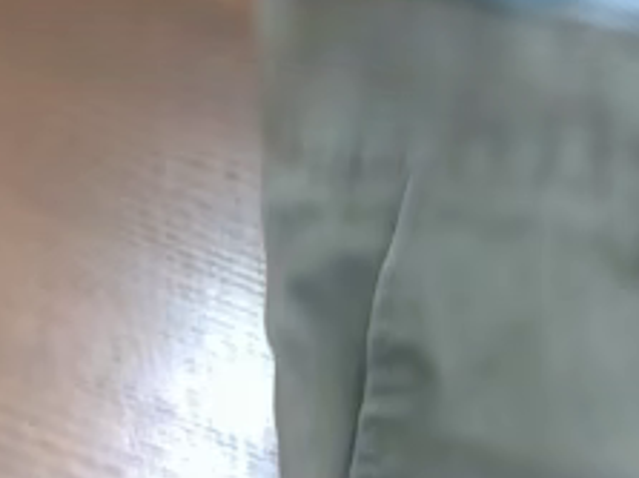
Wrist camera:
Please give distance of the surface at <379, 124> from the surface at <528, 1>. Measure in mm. 43
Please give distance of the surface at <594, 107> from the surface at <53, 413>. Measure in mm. 157
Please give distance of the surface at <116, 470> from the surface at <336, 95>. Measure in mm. 116
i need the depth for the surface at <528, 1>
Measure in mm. 207
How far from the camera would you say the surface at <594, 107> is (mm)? 211
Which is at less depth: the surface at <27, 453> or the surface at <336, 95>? surface at <336, 95>
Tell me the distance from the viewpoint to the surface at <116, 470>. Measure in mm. 251
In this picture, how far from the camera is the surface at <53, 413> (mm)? 248
